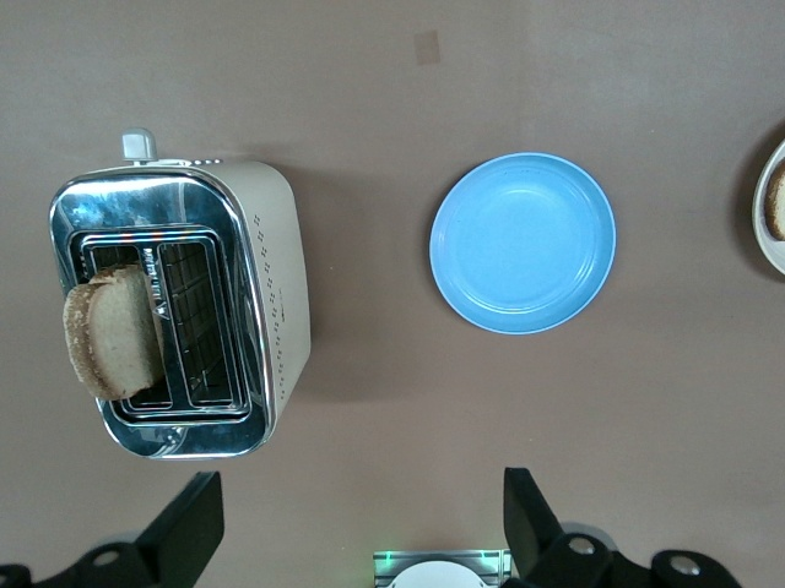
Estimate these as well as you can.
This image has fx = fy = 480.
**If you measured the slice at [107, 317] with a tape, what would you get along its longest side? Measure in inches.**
Approximately 4 in

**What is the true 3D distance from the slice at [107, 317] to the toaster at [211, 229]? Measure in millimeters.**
Approximately 99 mm

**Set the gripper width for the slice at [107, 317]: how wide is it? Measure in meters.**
Approximately 0.07 m

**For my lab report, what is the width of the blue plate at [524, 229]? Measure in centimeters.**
Approximately 20 cm

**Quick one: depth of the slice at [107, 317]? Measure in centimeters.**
Approximately 34 cm

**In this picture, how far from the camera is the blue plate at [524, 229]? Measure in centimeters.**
Approximately 52 cm

